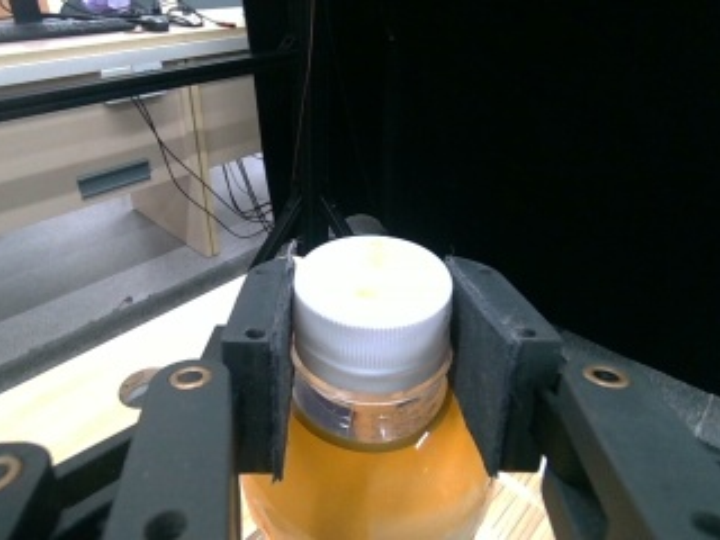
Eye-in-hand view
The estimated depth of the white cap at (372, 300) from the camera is 3 inches.
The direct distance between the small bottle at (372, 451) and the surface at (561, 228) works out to 47 inches.
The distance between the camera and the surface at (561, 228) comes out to 47 inches.
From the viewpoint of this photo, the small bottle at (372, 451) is 4 inches away.
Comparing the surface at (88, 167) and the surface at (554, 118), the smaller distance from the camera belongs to the surface at (554, 118).
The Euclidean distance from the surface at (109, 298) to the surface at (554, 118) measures 53 inches.
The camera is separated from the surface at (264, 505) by 4 inches.
